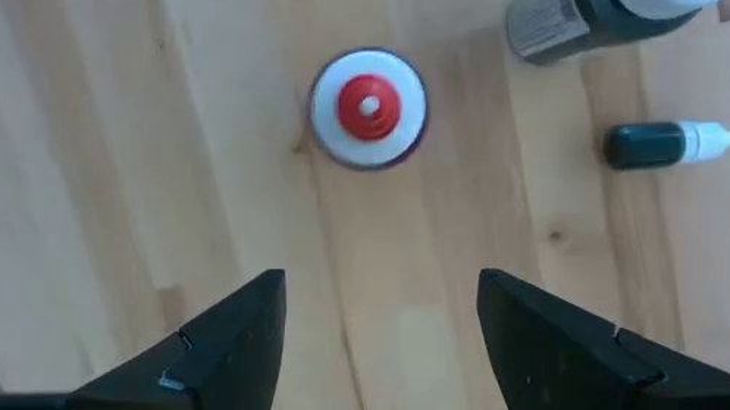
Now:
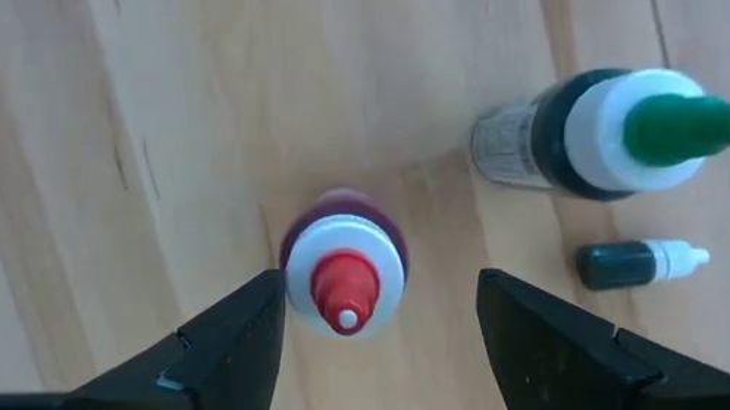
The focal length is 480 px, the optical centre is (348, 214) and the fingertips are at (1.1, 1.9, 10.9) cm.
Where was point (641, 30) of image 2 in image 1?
out of view
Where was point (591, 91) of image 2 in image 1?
out of view
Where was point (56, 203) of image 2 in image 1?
[100, 81]
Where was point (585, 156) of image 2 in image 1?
out of view
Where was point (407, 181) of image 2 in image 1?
[440, 60]
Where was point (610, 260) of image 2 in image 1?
[638, 139]
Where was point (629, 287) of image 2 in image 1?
[655, 167]
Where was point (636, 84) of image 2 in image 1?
out of view
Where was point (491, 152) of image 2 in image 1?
[527, 16]
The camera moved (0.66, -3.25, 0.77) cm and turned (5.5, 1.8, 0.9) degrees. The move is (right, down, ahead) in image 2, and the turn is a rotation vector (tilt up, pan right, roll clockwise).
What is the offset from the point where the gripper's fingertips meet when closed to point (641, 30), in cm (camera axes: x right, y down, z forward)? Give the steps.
Match in image 1: out of view, so can't triangulate
Depth by eye ≈ 19.2 cm
Right of the camera ≈ 11.9 cm
Down from the camera ≈ -7.5 cm
Offset = (right, down, depth) − fingertips = (11.9, -7.5, 19.2) − (1.1, 1.9, 10.9) = (10.8, -9.4, 8.3) cm
Between the fingers? no
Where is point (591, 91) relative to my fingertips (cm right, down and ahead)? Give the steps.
Match in image 1: out of view, so can't triangulate
Depth by eye ≈ 11.2 cm
Right of the camera = (x − centre x) × depth ÷ focal length = (591 − 348) × 11.2 ÷ 480 = 5.7 cm
Down from the camera = (y − centre y) × depth ÷ focal length = (91 − 214) × 11.2 ÷ 480 = -2.9 cm
Offset = (right, down, depth) − fingertips = (5.7, -2.9, 11.2) − (1.1, 1.9, 10.9) = (4.6, -4.8, 0.3) cm
Between the fingers? no
